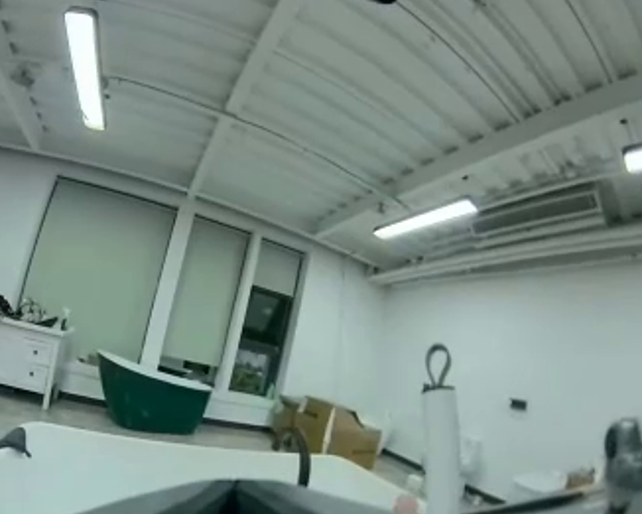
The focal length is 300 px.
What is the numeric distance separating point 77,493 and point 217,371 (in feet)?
8.815

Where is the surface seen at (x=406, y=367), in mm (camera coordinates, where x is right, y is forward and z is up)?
(1169, 3798, -1377)

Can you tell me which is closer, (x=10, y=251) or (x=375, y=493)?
(x=375, y=493)

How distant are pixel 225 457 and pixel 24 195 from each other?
3.450 m

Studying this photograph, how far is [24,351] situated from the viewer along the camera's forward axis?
1581mm

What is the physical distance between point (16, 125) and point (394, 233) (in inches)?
161.63

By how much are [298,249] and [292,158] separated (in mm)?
1451

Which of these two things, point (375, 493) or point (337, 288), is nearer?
point (375, 493)

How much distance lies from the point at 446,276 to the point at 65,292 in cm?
449.6

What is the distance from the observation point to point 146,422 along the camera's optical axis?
196.4 cm

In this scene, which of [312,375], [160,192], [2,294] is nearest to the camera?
[2,294]

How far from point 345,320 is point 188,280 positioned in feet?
7.150

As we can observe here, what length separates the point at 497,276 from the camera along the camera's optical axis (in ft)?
10.984

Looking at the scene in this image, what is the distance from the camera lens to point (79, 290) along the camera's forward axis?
2.410 meters

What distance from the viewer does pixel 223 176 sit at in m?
3.140

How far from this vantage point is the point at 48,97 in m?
1.829

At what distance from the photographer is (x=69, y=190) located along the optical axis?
2.572 meters

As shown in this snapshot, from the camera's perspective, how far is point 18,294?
6.511 feet

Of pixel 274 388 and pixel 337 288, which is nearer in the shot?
pixel 274 388

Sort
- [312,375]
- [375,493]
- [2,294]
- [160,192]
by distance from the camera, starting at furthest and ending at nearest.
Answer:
[312,375] → [160,192] → [2,294] → [375,493]

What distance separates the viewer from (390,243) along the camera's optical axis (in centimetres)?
404.1

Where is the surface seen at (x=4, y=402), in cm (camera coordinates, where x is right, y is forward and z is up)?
(-255.9, 131.1, -109.7)

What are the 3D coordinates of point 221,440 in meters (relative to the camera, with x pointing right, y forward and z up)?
(-0.899, 2.413, -1.794)
